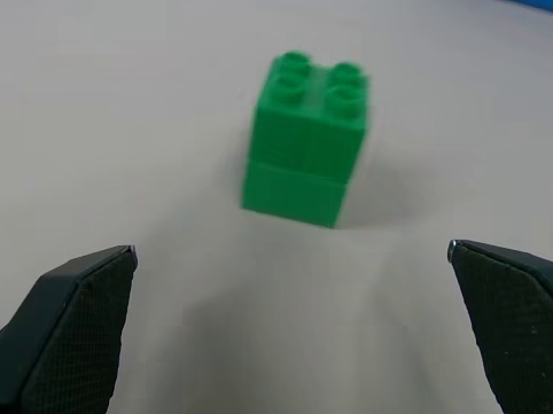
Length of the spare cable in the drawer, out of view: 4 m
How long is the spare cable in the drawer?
4 m
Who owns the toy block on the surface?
Can't tell who owns it from a photo.
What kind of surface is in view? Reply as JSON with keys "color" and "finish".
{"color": "light grey", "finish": "smooth, slightly shiny"}
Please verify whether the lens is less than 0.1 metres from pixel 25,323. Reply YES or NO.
YES
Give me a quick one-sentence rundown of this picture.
A green studded toy block with a seam across its middle stands on a pale, smooth surface, with two dark gripper fingers at the lower left and right.
